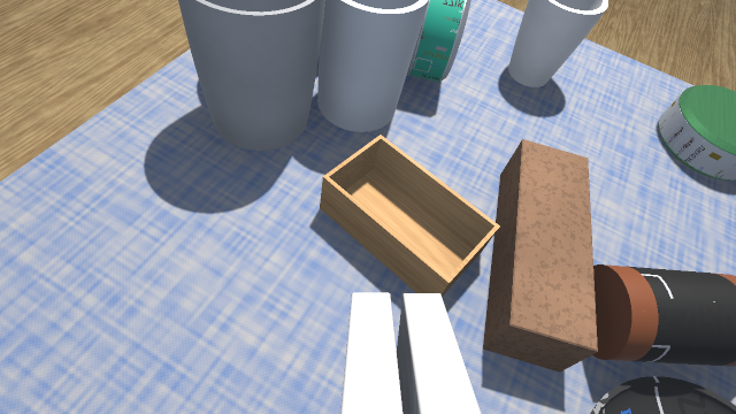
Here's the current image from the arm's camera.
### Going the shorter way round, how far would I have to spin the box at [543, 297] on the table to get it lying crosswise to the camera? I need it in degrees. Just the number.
76

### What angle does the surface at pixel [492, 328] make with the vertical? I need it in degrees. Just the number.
0

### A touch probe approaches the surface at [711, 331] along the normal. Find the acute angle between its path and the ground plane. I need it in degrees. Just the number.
51

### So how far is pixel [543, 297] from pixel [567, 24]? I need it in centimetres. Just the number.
22.5

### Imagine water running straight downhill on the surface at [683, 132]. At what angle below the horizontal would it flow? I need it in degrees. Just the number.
90

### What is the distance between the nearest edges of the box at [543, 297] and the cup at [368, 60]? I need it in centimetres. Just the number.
9.4

